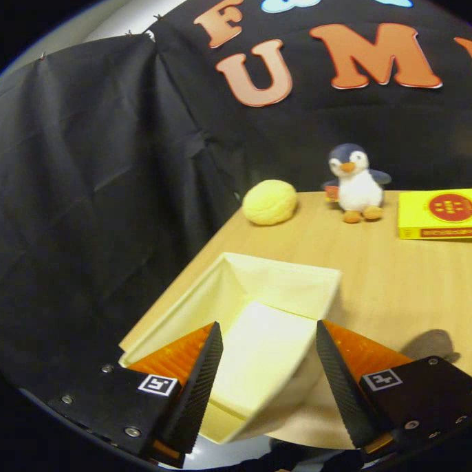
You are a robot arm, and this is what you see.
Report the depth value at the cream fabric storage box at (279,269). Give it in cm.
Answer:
29.1
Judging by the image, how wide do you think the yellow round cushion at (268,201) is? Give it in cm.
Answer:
16.0
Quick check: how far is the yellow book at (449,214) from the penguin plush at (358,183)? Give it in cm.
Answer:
25.1
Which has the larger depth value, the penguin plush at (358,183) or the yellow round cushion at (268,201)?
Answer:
yellow round cushion
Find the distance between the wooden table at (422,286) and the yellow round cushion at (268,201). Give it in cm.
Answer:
45.1
